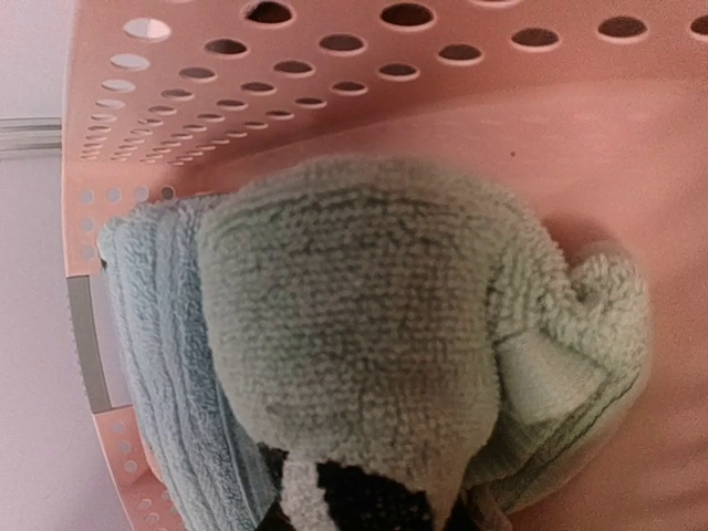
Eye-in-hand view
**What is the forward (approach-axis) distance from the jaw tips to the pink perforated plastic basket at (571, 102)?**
1.0 cm

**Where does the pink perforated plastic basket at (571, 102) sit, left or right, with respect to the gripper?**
Right

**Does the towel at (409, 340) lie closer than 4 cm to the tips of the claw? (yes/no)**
No

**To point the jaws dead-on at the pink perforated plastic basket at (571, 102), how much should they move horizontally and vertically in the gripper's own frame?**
Right by 4.2 cm, up by 9.3 cm

